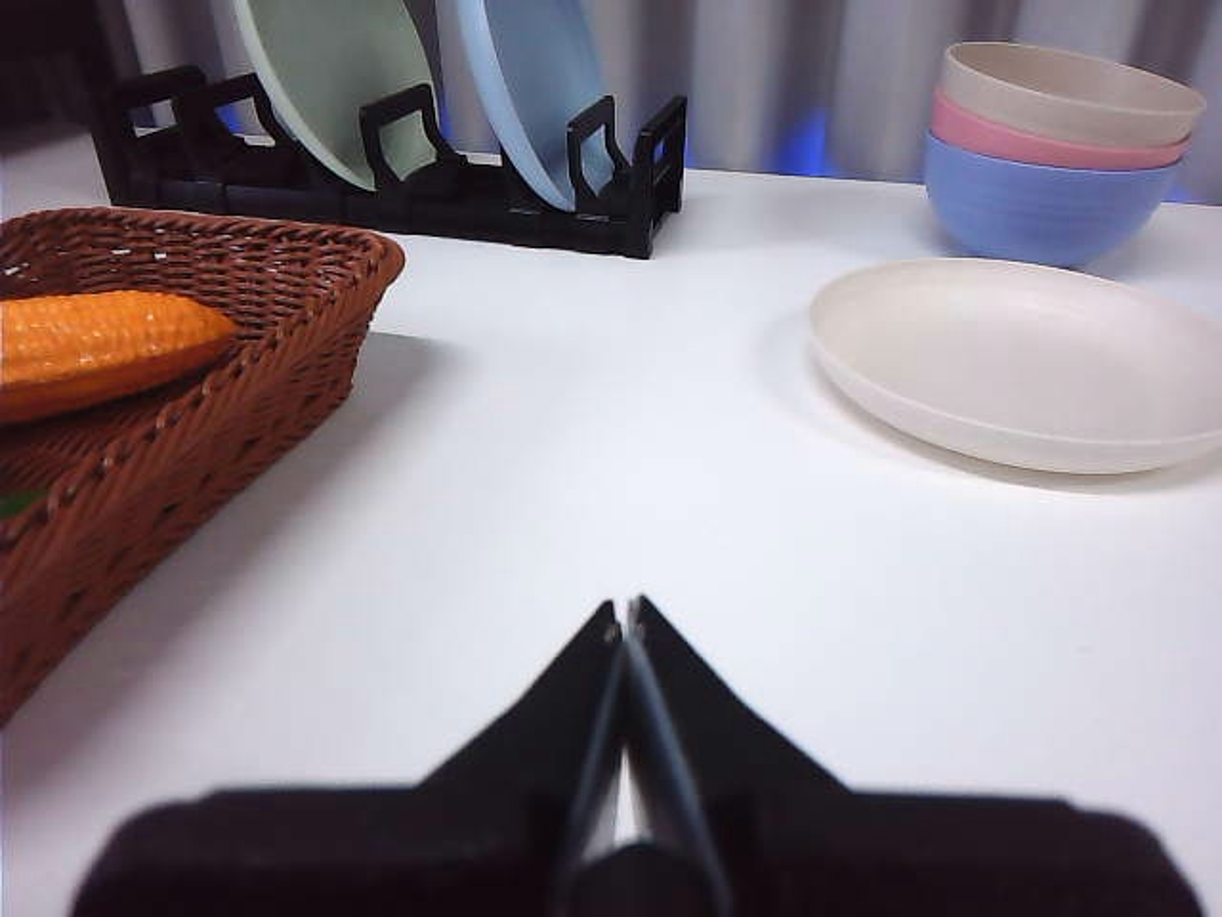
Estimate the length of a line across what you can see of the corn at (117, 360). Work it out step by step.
True size ≈ 4.3 cm
Opposite edges: (110, 293), (121, 397)
Size in pixels = √((121 − 110)² + (397 − 293)²) = 105 px
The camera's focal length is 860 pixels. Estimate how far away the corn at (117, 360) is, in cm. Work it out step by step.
Depth = focal length × true size ÷ size in pixels = 860 × 4.3 ÷ 105 = 35.2 cm
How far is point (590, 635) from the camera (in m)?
0.114
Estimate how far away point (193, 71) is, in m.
0.697
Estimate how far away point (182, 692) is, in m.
0.257
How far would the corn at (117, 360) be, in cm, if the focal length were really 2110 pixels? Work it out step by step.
Depth = focal length × true size ÷ size in pixels = 2110 × 4.3 ÷ 105 = 86.4 cm
